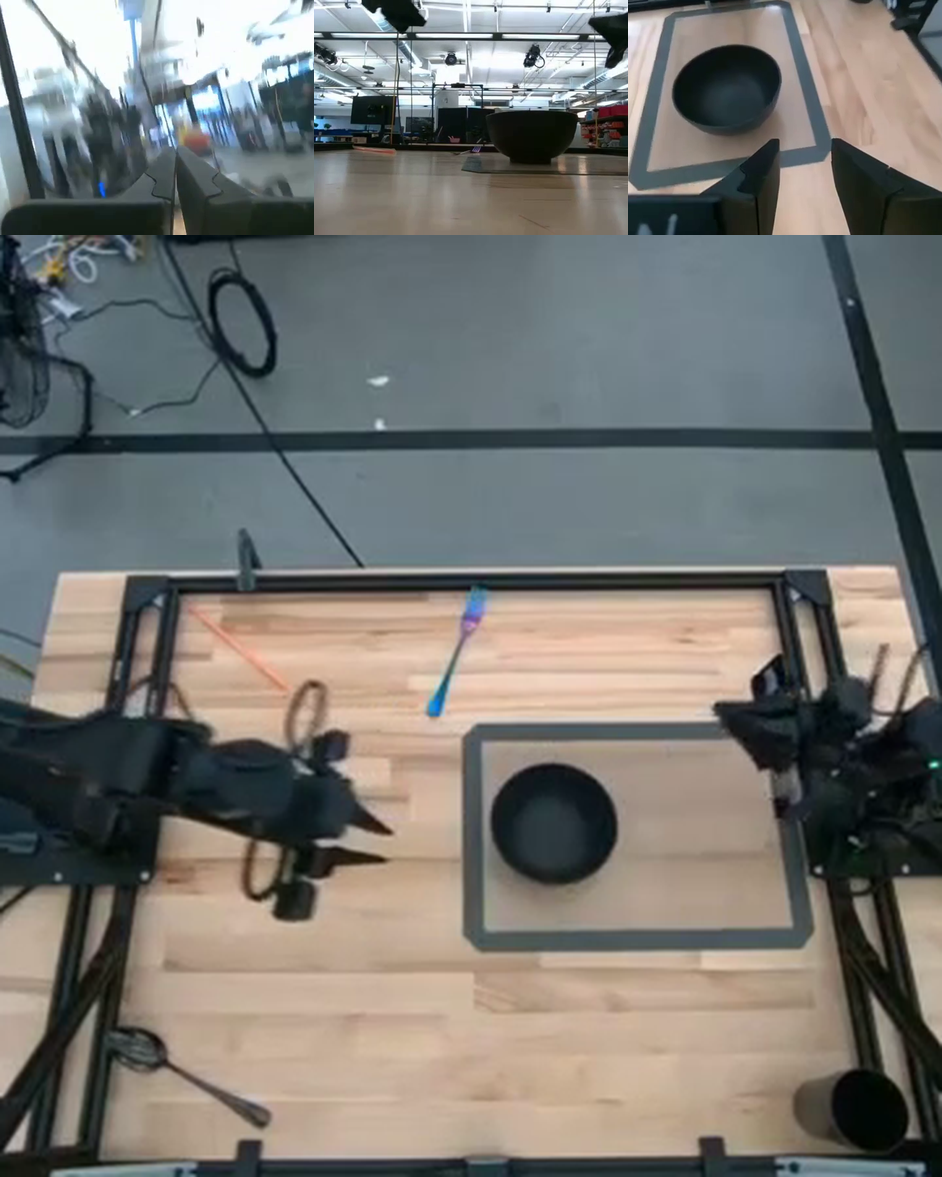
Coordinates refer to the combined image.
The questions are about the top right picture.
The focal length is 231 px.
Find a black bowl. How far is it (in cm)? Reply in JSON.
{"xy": [727, 87], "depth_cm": 36.6}
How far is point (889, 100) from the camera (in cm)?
38.2
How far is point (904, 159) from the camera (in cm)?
32.4
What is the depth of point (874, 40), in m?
0.469
